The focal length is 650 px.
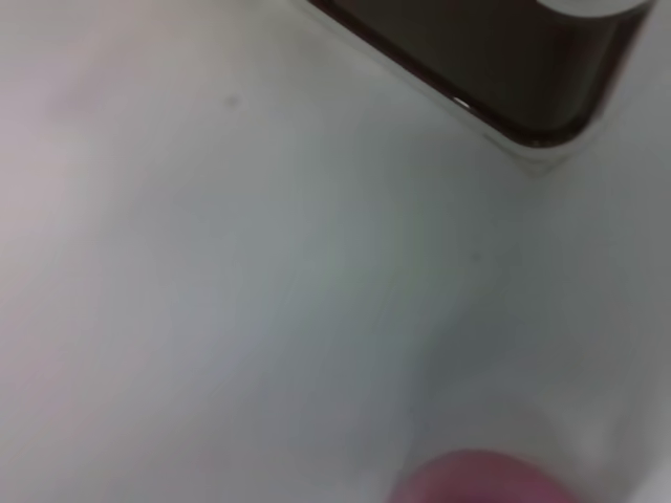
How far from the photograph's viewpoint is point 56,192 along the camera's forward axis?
271mm

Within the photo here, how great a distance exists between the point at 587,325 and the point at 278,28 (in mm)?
166

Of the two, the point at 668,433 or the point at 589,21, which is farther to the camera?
the point at 668,433

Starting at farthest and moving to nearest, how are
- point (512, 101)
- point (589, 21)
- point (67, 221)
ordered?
point (67, 221) > point (512, 101) > point (589, 21)

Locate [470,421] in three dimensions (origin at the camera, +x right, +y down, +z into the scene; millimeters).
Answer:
(55, 64, 238)

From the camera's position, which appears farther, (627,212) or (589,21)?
(627,212)

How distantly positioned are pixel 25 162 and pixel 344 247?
0.456 ft

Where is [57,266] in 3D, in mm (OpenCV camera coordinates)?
(-106, 9, 267)

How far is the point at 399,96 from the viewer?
10.03 inches

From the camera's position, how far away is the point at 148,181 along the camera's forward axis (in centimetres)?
26.6

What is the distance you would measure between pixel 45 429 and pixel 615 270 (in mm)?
226

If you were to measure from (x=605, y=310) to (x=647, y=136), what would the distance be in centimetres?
6.6

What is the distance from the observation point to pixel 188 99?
0.880ft

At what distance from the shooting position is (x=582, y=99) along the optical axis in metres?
0.205

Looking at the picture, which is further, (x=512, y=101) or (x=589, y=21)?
(x=512, y=101)

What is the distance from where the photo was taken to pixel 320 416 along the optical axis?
24.7 centimetres

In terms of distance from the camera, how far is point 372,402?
0.244 m

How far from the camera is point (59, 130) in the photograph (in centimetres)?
27.5

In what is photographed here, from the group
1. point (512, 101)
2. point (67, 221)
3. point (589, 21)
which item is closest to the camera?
point (589, 21)

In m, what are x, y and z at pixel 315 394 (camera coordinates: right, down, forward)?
(-0.001, 0.057, 0.248)

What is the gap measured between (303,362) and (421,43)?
0.125 meters

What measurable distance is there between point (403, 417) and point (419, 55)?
5.24 inches

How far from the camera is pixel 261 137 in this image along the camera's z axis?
10.28 inches
